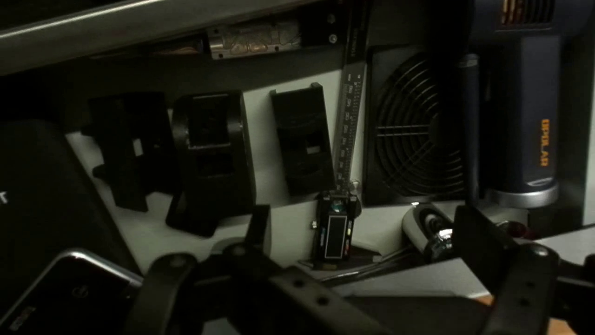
Prompt: Can I get the width of the slotted black block @ (304, 144) in meters?
Response: 0.035 meters

Prompt: Is the slotted black block @ (304, 144) nearer to the camera than the digital caliper @ (335, 237), or the other way round?
Response: The slotted black block

Prompt: Report the depth value at the heat gun @ (525, 121). (Unit: meters)
Response: 0.224 meters

Prompt: Estimate the camera's range to the fan grille @ (408, 135). (Unit: meters)
Response: 0.267 meters

Prompt: What would the slotted black block @ (304, 144) measure tip to tip in meters?
Response: 0.074 meters

